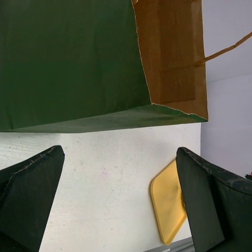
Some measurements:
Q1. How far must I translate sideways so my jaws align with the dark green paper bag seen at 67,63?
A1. Something like 4.8 cm left.

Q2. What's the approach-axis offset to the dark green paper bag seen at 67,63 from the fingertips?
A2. That'd be 8.0 cm.

